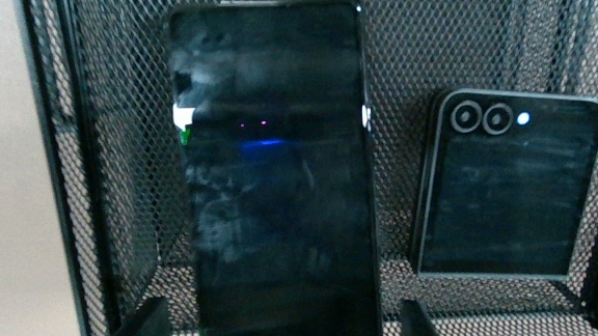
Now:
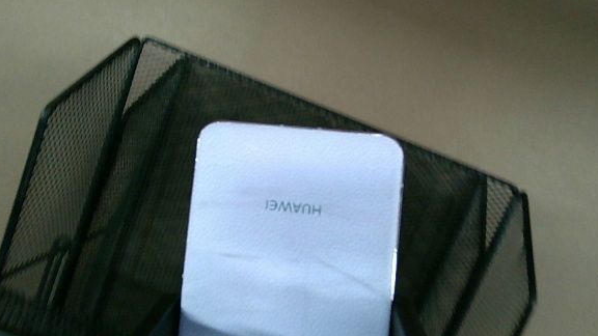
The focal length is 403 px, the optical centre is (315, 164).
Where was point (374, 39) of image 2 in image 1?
out of view
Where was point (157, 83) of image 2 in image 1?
out of view
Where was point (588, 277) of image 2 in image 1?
out of view
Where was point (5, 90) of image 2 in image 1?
out of view
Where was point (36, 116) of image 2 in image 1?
out of view
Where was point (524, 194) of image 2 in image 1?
out of view
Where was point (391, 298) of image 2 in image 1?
on the gripper
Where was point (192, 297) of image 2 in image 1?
moved
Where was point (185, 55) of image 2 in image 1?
out of view
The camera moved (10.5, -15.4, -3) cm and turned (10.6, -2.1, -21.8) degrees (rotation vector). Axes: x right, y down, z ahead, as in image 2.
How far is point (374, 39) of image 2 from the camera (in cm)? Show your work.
In image 1: out of view, so can't triangulate
Depth by eye ≈ 30.1 cm
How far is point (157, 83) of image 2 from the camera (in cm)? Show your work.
In image 1: out of view, so can't triangulate
Depth by eye ≈ 27.9 cm
